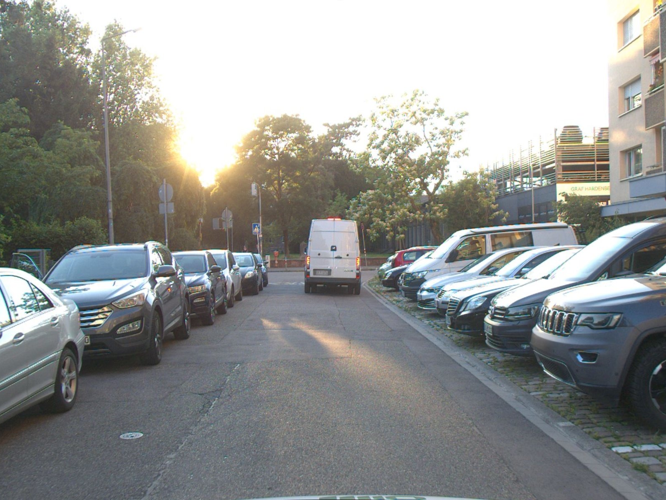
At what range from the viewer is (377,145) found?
52.0 m

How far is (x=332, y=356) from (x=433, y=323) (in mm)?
5042

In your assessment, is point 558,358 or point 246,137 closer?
point 558,358

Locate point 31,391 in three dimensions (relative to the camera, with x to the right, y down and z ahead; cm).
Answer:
(-258, 116, 579)

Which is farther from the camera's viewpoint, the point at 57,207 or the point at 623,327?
the point at 57,207

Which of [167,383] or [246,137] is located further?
[246,137]

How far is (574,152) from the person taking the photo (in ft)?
184

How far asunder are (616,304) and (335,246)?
58.9 feet

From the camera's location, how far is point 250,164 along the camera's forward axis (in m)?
67.3

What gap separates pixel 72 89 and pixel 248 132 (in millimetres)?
32672

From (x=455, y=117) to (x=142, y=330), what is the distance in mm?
43767

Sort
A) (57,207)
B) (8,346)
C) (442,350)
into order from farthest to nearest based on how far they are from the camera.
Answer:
1. (57,207)
2. (442,350)
3. (8,346)

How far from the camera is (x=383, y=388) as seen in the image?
24.7 ft

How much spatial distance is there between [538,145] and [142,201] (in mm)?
35815

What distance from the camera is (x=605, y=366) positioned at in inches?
228

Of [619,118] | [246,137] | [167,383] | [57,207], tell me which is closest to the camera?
[167,383]

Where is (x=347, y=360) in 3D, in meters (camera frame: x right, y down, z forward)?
(0.20, 1.46, 9.35)

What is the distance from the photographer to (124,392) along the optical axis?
747 cm

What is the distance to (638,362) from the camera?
5714 millimetres

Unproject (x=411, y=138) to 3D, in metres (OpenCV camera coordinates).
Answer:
(5.64, -7.61, 47.86)

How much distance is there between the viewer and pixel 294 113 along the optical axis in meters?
71.3

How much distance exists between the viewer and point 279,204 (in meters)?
67.7

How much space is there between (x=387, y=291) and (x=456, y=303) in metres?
14.4
